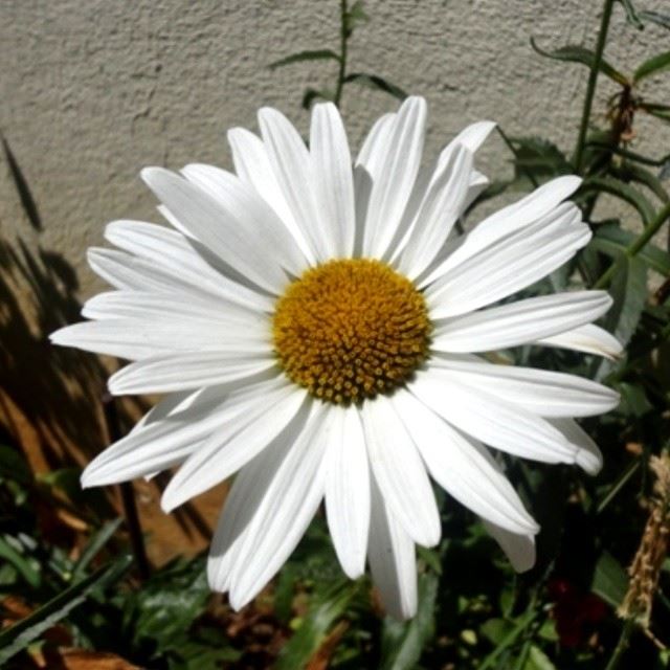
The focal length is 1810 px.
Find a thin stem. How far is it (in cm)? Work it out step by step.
Location: (126, 492)
Edges: (107, 396), (144, 578)
Apparent size = √((144 - 107)² + (578 - 396)²) = 186 px
Actual size ≈ 4.4 cm
Distance from the camera = focal length · actual size / apparent size = 1810 · 4.4 / 186 = 42.8 cm
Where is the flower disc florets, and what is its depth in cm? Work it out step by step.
Location: (350, 330)
Edges: (274, 340), (427, 319)
Apparent size = √((427 - 274)² + (340 - 319)²) = 154 px
Actual size ≈ 2.6 cm
Distance from the camera = focal length · actual size / apparent size = 1810 · 2.6 / 154 = 30.6 cm
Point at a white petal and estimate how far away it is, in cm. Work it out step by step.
Location: (154, 337)
Edges: (49, 337), (267, 339)
Apparent size = √((267 - 49)² + (339 - 337)²) = 218 px
Actual size ≈ 3.5 cm
Distance from the camera = focal length · actual size / apparent size = 1810 · 3.5 / 218 = 29.1 cm
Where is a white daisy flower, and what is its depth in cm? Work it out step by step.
Location: (344, 344)
Edges: (51, 336), (617, 353)
Apparent size = √((617 - 51)² + (353 - 336)²) = 566 px
Actual size ≈ 9.2 cm
Distance from the camera = focal length · actual size / apparent size = 1810 · 9.2 / 566 = 29.4 cm
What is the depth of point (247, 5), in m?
0.383
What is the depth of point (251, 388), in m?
0.296
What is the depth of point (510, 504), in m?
0.275
